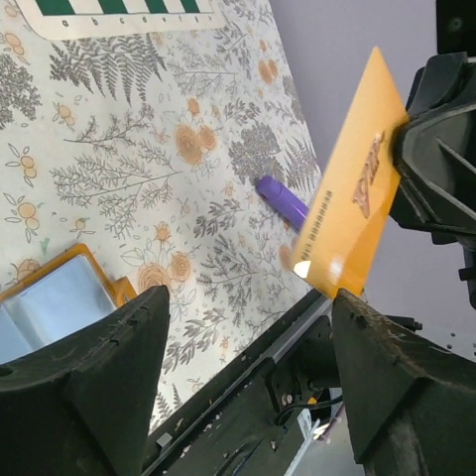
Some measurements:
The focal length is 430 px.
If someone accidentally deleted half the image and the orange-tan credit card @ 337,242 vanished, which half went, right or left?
right
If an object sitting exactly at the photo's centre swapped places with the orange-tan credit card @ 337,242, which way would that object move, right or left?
right
